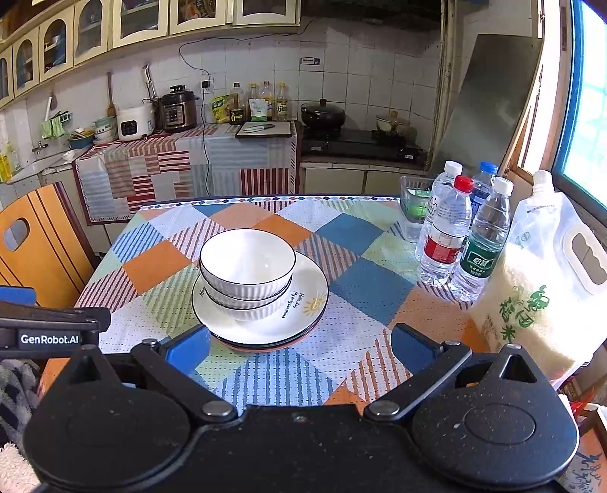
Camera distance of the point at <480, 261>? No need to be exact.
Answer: 41cm.
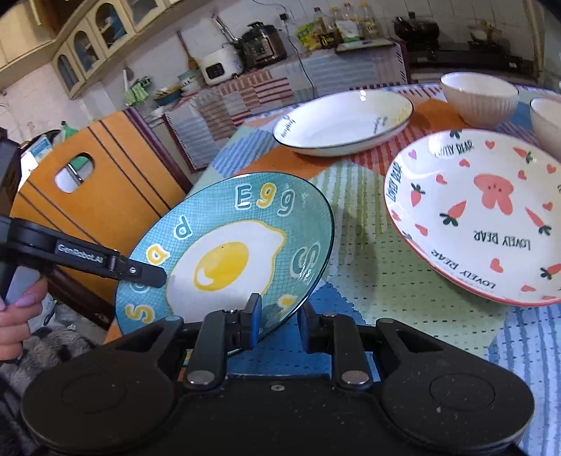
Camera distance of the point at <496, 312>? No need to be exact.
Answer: 12cm.
